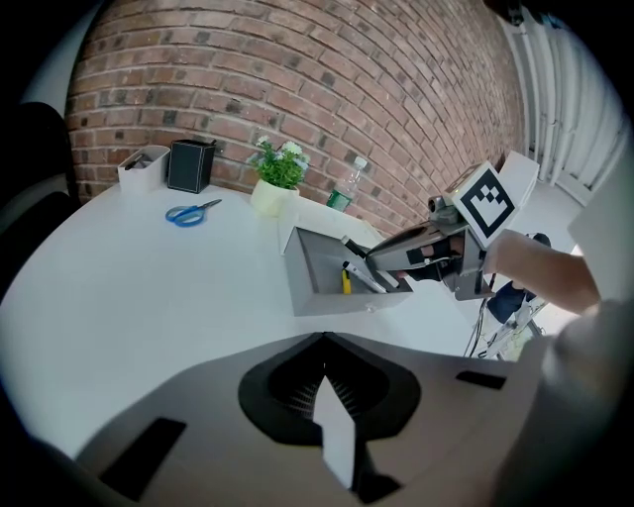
Input: From where this photo was taken, how far away is the potted plant at (279, 177)? No need to be exact. Use a full sentence.
Output: The image puts the potted plant at (279, 177) at a depth of 33 cm.
Input: Now find how far the open grey box at (317, 281) is from the potted plant at (279, 177). No need to be exact. Use a full sentence.
Output: The actual distance between the potted plant at (279, 177) and the open grey box at (317, 281) is close to 27 cm.
Input: Which is farther away in this picture, the black pen holder at (192, 165) or the surface at (433, 202)? Use a full sentence.
Output: Between the surface at (433, 202) and the black pen holder at (192, 165), the one that lies farther from the camera is the black pen holder at (192, 165).
Input: What margin of depth does the surface at (367, 266) have over the surface at (252, 308)? No need to be exact. Use a full sentence.
Output: Relative to the surface at (252, 308), the surface at (367, 266) is further back by 20 cm.
Input: farther from camera: the surface at (365, 123) than the open grey box at (317, 281)? (Y/N)
Output: Y
Input: Can you measure the black pen holder at (192, 165) to the surface at (252, 308)? No need to be exact. Use a full sentence.
Output: Taking depth into account, the black pen holder at (192, 165) and the surface at (252, 308) are 35 cm apart.
